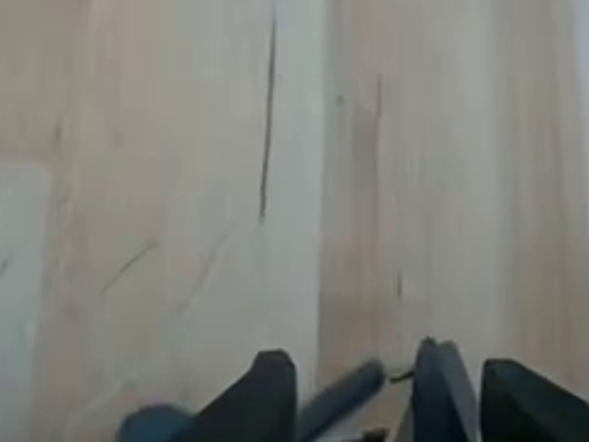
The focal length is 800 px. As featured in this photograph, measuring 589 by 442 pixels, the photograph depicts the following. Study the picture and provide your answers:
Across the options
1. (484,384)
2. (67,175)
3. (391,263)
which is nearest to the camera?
(484,384)

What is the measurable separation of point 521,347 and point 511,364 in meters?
0.108

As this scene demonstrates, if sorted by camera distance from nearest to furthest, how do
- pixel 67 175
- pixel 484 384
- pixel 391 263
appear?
pixel 484 384 → pixel 67 175 → pixel 391 263

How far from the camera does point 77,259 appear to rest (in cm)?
14.4

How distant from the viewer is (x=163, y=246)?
0.154 metres

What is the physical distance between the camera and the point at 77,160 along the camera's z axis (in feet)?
0.485

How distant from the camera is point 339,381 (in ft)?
0.551

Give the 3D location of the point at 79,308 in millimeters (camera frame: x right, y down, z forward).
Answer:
(-38, 16, 142)

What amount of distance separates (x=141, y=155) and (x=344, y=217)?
0.050 m

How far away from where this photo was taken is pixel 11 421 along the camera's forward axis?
130 mm

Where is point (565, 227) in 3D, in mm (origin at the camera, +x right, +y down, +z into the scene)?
(79, 2, 229)

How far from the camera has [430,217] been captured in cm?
19.8

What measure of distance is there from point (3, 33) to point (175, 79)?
34 millimetres

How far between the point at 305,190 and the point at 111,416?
65mm

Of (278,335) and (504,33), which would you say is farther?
(504,33)

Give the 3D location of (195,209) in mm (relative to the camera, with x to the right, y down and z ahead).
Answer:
(-20, -2, 160)

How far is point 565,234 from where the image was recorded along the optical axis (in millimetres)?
228

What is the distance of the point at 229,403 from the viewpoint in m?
0.090

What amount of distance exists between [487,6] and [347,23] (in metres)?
0.057

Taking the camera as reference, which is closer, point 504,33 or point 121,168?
point 121,168

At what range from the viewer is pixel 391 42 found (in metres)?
0.204

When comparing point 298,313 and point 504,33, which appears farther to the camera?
point 504,33
